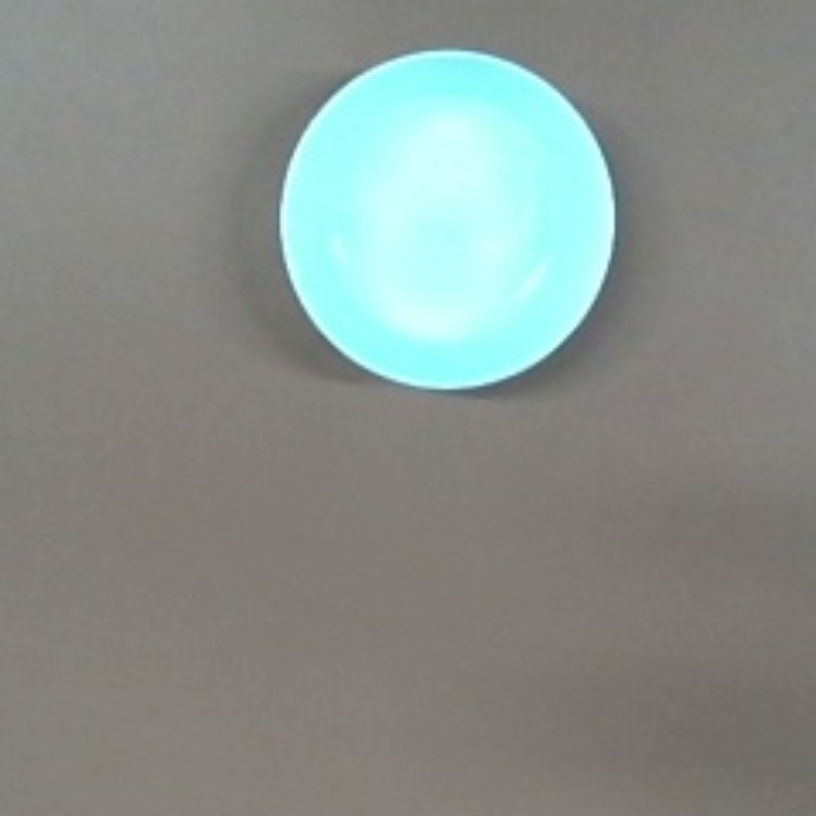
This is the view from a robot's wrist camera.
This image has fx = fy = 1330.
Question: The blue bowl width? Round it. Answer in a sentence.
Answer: I'd estimate 5 inches.

